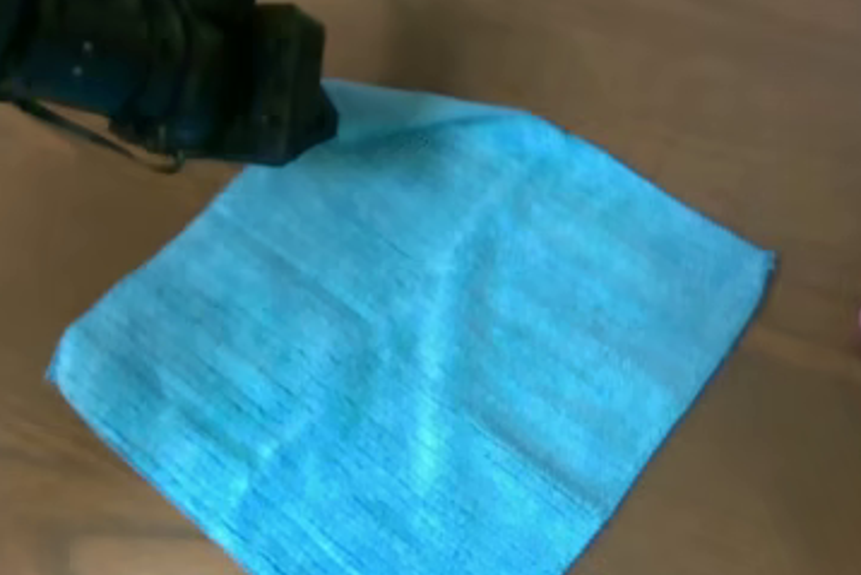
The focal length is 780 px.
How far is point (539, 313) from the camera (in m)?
0.42
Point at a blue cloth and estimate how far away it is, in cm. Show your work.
Position in the image: (393, 371)
Endpoints: (233, 555), (568, 136)
Span in pixels = sqrt((568 - 233)**2 + (555 - 136)**2) = 536 px
Physical span ~ 30.0 cm
Depth = focal length * physical span / span in pixels = 780 * 30.0 / 536 = 43.7 cm
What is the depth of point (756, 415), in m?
0.40
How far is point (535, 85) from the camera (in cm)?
47.9
